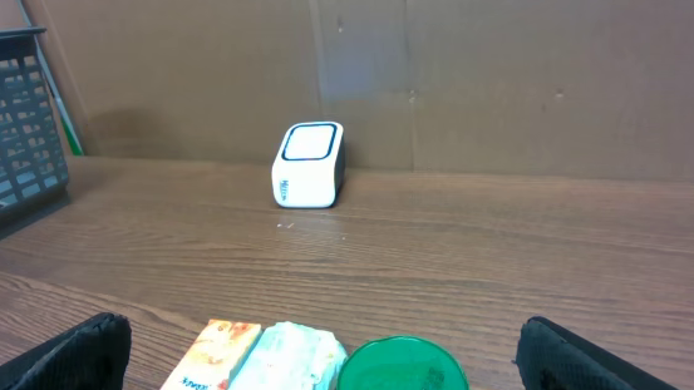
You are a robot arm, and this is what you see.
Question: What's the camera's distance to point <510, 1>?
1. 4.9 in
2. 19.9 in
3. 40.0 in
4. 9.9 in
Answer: 2

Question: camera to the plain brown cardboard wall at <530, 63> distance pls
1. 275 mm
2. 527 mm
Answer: 2

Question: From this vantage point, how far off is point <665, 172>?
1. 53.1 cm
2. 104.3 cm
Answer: 1

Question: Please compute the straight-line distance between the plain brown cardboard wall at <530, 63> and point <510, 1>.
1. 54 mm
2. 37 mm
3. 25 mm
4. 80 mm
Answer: 4

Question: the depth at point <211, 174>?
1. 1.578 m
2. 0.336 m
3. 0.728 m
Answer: 3

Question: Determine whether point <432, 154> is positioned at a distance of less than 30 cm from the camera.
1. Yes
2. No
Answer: 2

